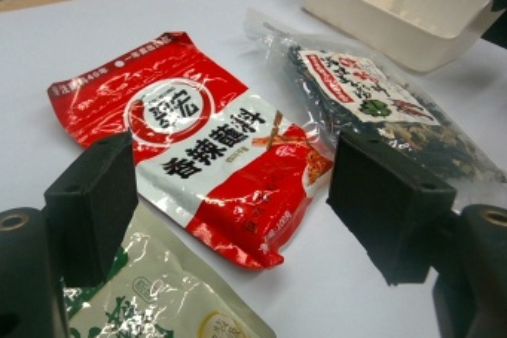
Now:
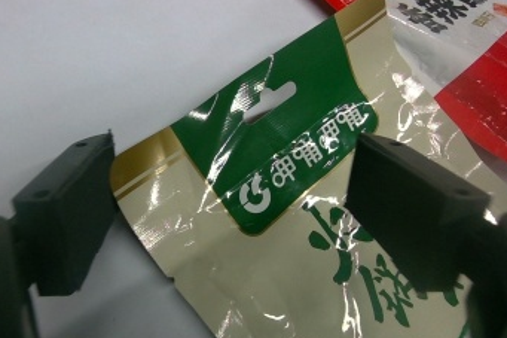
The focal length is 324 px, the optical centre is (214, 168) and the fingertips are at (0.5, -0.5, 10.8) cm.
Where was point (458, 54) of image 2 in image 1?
[201, 189]
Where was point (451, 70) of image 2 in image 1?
[194, 202]
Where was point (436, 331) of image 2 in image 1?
out of view
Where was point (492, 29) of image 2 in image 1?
[238, 162]
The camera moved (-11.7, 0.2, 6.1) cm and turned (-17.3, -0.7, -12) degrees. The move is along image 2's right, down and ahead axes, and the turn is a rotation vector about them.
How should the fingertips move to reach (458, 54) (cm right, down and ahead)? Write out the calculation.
Match in image 1: (201, 189)
Lens distortion: small
Corrected for the turn = (201, 189) rotated by (17.3, 0.7, 12) degrees = (211, 88)
Shift in x = 211 - 458 = -247 px
Pixels from centre = 211 - 214 = -3 px
Depth = (focal length · move right - pixels from centre · move ahead) / shift = (324 · (-11.7) - (-3) · 6.1) / (-247) = (-3790.8 - (-18.3)) / (-247) = -3772.5 / (-247) = 15.3 cm
Right of the camera ≈ 11.7 cm
Down from the camera ≈ -5.5 cm
Offset = (right, down, depth) - fingertips = (11.7, -5.5, 15.3) - (0.5, -0.5, 10.8) = (11.2, -5.0, 4.5) cm
Is that point where the fingertips would close? no
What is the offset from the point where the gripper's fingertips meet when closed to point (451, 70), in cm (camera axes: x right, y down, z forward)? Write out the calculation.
Match in image 1: (194, 202)
Lens distortion: small
Corrected for the turn = (194, 202) rotated by (17.3, 0.7, 12) degrees = (201, 99)
Shift in x = 201 - 451 = -250 px
Pixels from centre = 201 - 214 = -13 px
Depth = (focal length · move right - pixels from centre · move ahead) / shift = (324 · (-11.7) - (-13) · 6.1) / (-250) = (-3790.8 - (-79.3)) / (-250) = -3711.5 / (-250) = 14.8 cm
Right of the camera ≈ 11.0 cm
Down from the camera ≈ -4.5 cm
Offset = (right, down, depth) - fingertips = (11.0, -4.5, 14.8) - (0.5, -0.5, 10.8) = (10.5, -4.0, 4.0) cm
Is that point where the fingertips would close? no
